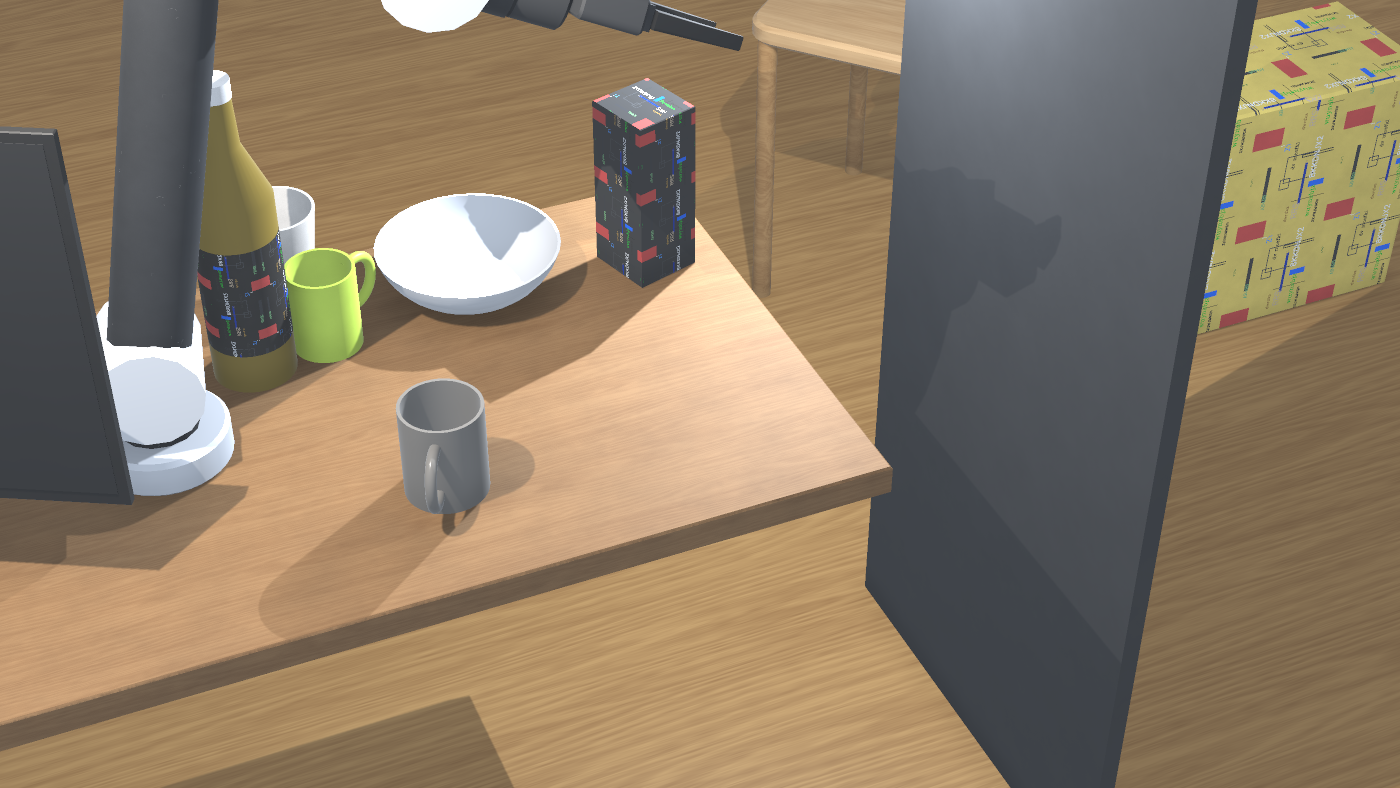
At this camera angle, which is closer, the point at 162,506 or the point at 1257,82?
the point at 162,506

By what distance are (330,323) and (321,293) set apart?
0.035m

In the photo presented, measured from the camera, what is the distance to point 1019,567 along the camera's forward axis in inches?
91.04

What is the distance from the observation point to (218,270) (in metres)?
1.859

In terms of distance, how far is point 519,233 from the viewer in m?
2.100

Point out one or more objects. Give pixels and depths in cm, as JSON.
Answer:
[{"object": "bottle", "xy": [242, 261], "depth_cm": 185.4}, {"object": "mug", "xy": [327, 302], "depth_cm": 193.5}]

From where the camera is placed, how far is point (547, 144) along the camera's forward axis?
3.586 m

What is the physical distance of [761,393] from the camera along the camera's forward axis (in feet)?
6.370

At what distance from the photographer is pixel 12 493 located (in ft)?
5.570

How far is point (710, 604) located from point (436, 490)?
100.9cm

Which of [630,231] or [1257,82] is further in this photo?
[1257,82]

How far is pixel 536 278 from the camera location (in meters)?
1.997

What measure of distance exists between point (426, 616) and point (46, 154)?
1.583 feet

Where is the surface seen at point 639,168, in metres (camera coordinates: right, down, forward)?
(-0.056, -0.209, 1.987)

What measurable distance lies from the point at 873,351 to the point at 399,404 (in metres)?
1.443

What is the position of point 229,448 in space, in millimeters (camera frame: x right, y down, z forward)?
(-407, 47, 1856)

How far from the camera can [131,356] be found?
5.736ft

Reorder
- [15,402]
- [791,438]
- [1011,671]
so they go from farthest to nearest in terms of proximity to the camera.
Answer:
1. [1011,671]
2. [791,438]
3. [15,402]
